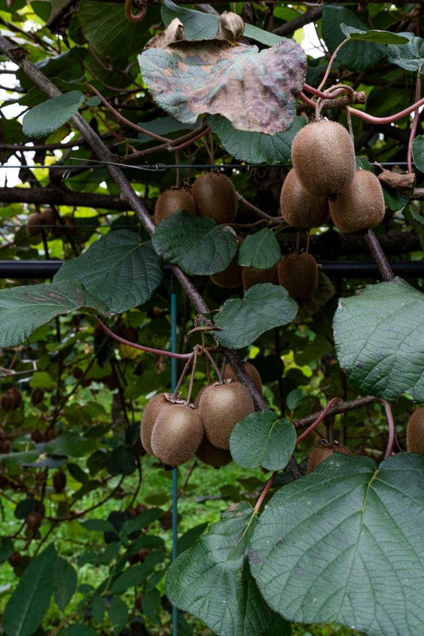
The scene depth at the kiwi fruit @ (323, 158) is 74 cm.
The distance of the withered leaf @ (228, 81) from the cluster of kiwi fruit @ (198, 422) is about 30 cm.
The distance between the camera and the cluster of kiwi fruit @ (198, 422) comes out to 80 cm.
